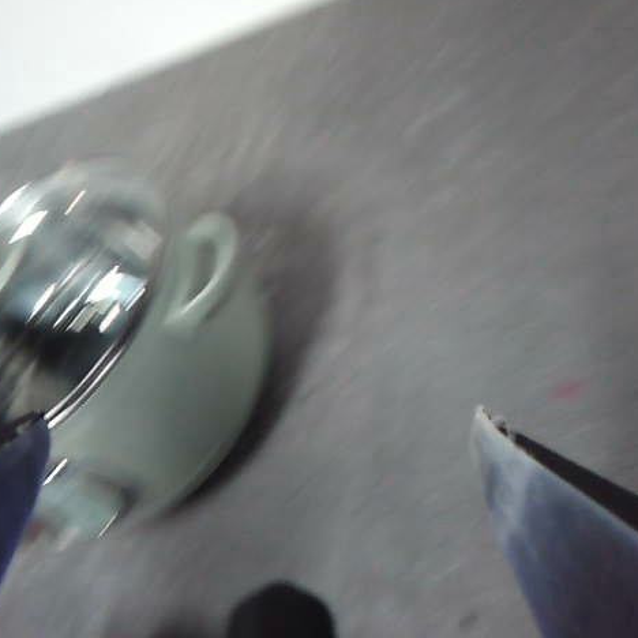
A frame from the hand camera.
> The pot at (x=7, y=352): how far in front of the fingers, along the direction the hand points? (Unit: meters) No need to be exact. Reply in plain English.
Along the tool axis, the pot at (x=7, y=352) sits beyond the tool tip by 0.28m.
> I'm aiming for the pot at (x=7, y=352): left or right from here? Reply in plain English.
Horizontally, the pot at (x=7, y=352) is offset from the gripper to the left.
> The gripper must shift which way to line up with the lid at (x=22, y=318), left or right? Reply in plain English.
To bring the tool in line with the lid at (x=22, y=318), nudge it left.
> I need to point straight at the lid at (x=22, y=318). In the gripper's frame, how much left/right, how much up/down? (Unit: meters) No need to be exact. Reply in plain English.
The sideways and vertical offset from the gripper's axis to the lid at (x=22, y=318) is 0.18m to the left and 0.09m down.
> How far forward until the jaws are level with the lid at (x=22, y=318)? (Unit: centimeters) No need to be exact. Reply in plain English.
Along the tool axis, the lid at (x=22, y=318) sits beyond the tool tip by 29cm.
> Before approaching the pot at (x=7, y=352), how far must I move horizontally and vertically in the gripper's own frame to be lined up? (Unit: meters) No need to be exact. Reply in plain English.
The sideways and vertical offset from the gripper's axis to the pot at (x=7, y=352) is 0.19m to the left and 0.12m down.
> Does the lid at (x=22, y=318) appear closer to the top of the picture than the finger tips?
Yes.
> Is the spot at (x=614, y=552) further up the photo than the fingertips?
No.
